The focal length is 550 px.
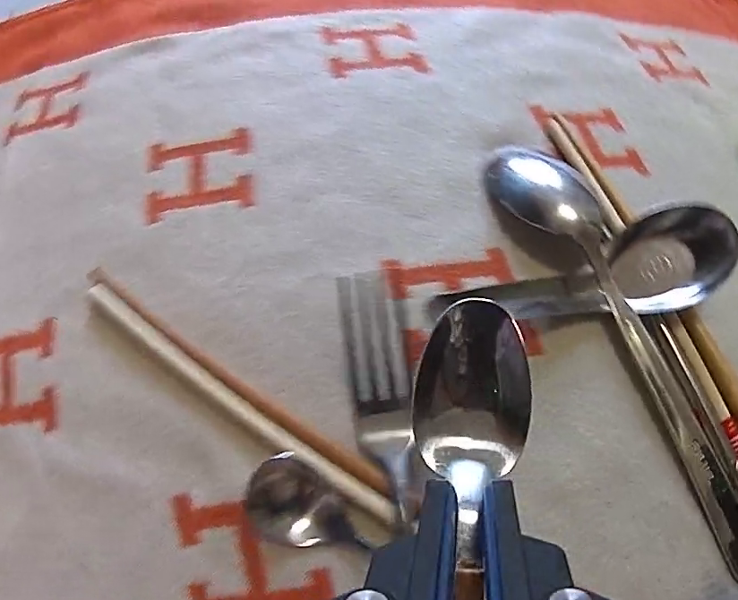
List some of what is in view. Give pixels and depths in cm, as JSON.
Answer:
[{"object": "orange-and-grey cloth", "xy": [65, 250], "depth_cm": 20.2}, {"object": "small steel spoon", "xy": [284, 500], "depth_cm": 15.0}]

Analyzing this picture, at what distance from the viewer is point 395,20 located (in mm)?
272

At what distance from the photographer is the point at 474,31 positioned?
0.885 feet

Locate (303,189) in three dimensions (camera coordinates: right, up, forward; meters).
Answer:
(-0.027, 0.044, 0.215)

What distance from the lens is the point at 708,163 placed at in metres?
0.23

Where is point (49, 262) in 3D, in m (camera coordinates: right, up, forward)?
(-0.132, 0.017, 0.199)

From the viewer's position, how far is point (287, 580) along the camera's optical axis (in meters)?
0.15

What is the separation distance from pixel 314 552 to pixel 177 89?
0.701 ft

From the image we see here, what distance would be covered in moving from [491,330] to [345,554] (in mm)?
81

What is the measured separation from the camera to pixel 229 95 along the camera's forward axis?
0.792 ft

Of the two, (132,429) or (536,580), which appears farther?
(132,429)

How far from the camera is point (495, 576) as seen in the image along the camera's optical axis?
0.08 metres

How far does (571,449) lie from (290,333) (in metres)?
0.10

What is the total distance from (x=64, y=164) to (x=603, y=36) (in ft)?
0.97

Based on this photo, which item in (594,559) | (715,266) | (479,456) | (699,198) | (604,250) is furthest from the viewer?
(699,198)

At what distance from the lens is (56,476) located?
0.528 ft

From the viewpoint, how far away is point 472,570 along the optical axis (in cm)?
10.9

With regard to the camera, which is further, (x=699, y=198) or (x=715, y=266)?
(x=699, y=198)
